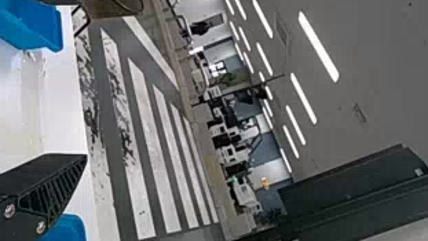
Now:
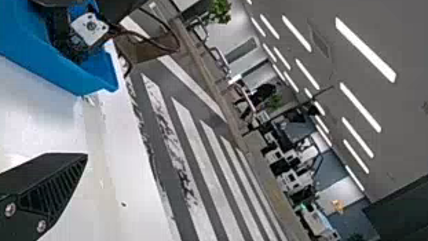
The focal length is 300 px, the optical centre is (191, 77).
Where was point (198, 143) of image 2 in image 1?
[147, 107]
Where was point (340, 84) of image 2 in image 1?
[291, 74]
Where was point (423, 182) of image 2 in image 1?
[331, 173]
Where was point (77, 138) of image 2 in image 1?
[11, 93]
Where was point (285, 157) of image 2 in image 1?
[228, 133]
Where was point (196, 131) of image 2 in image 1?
[146, 95]
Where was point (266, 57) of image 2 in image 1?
[230, 34]
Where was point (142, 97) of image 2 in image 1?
[97, 52]
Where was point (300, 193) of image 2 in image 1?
[235, 167]
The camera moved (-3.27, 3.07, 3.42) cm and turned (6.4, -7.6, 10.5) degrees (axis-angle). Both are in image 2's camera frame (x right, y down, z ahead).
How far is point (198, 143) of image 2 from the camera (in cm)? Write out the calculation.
Match in image 1: (147, 107)
Lens distortion: small
Corrected for the turn = (147, 107) rotated by (-6.4, 7.6, -10.5) degrees = (196, 145)
Disparity in x = 196 − 198 = -2 px, too small to triangulate
Estimated depth ≈ 406.0 cm
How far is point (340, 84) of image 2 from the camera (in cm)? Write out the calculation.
Match in image 1: (291, 74)
Lens distortion: small
Corrected for the turn = (291, 74) rotated by (-6.4, 7.6, -10.5) degrees = (338, 85)
Disparity in x = 338 − 340 = -2 px, too small to triangulate
Estimated depth ≈ 640.2 cm
